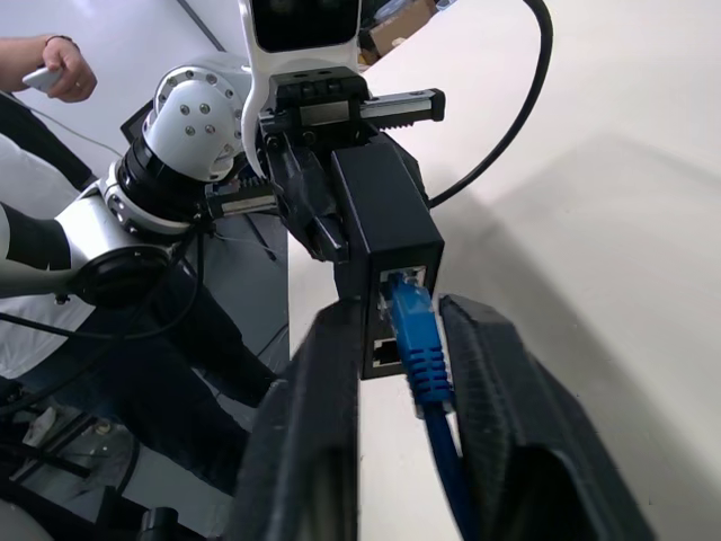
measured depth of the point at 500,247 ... 26 centimetres
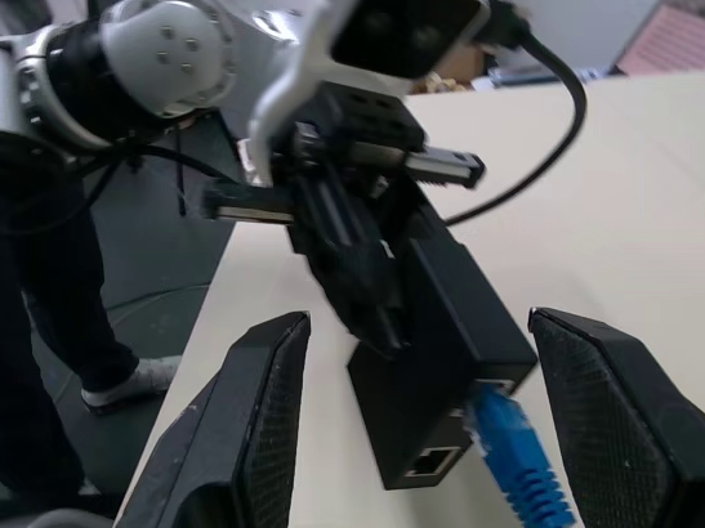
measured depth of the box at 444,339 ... 11 centimetres
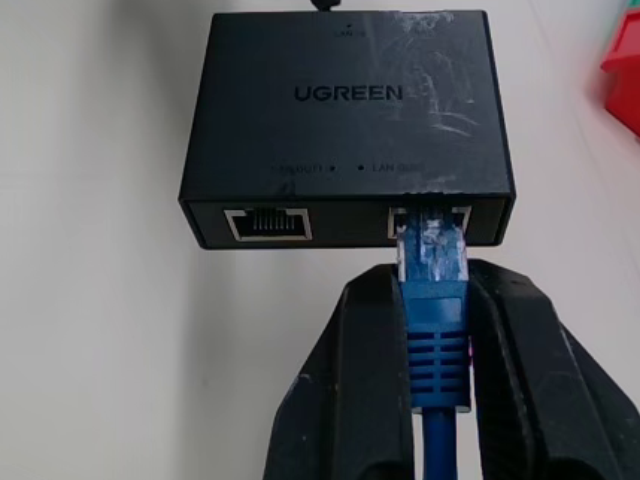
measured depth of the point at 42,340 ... 16 centimetres
